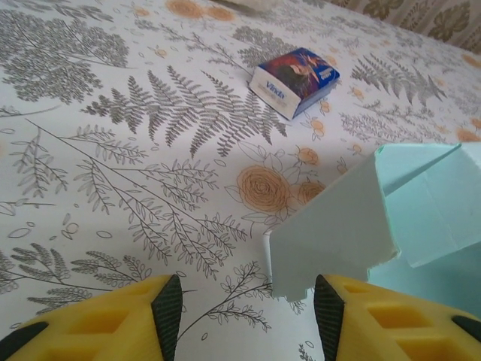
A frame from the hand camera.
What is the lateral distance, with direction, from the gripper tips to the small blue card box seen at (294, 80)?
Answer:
right by 42mm
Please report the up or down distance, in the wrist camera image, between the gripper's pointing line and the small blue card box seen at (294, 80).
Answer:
up by 40mm
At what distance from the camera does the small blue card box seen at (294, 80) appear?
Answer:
approximately 251mm
